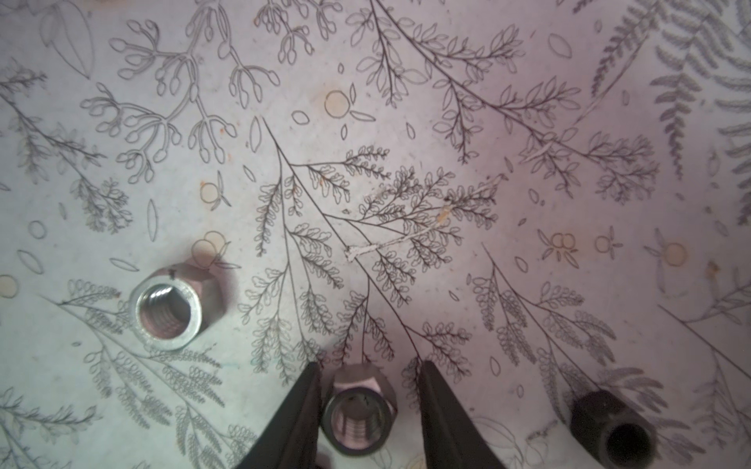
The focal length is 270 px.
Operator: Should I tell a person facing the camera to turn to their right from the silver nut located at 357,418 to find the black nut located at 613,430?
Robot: no
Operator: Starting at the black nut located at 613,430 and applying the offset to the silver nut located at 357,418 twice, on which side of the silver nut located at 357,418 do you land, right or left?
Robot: left
